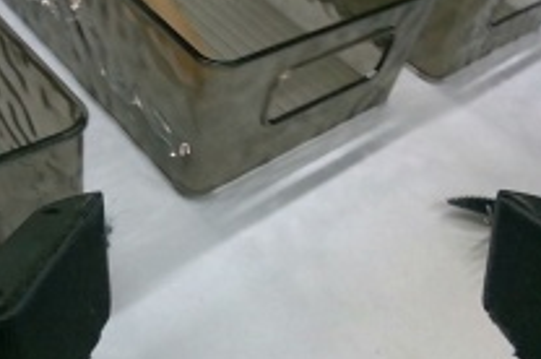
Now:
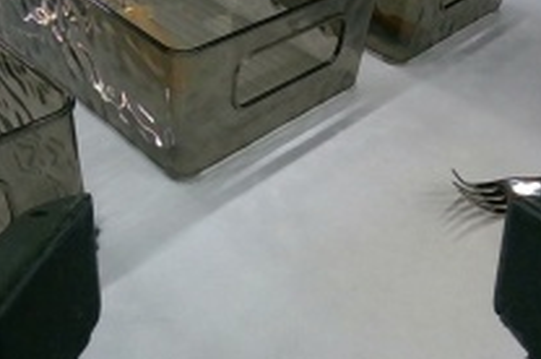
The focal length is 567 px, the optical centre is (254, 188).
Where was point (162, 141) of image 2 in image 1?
[176, 154]
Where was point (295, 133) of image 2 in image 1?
[319, 152]
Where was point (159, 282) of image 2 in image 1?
[160, 323]
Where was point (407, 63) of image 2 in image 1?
[442, 81]
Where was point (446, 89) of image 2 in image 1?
[482, 117]
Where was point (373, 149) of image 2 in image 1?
[402, 181]
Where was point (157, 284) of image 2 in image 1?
[156, 326]
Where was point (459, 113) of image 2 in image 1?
[494, 147]
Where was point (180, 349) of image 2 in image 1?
out of view
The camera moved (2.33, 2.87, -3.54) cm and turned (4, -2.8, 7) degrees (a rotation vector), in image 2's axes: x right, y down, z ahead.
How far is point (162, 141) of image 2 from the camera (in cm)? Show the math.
Match in image 1: (176, 154)
Lens distortion: small
With the camera's turn undone = (176, 154) rotated by (-4, 2.8, -7) degrees = (203, 202)
Parallax in y = 202 - 141 = 61 px
Pixels from centre = 202 - 188 = 14 px
Depth = (focal length * move down - pixels from centre * move ahead) / parallax = (567 * 2.87 - 14 * (-3.54)) / 61 = (1627.29 - (-49.56)) / 61 = 1676.85 / 61 = 27.5 cm
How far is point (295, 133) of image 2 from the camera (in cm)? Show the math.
Match in image 1: (319, 152)
Lens distortion: small
With the camera's turn undone = (319, 152) rotated by (-4, 2.8, -7) degrees = (345, 182)
Parallax in x = 345 - 295 = 50 px
Pixels from centre = 345 - 254 = 91 px
Depth = (focal length * move right - pixels from centre * move ahead) / parallax = (567 * 2.33 - 91 * (-3.54)) / 50 = (1321.11 - (-322.14)) / 50 = 1643.25 / 50 = 32.9 cm
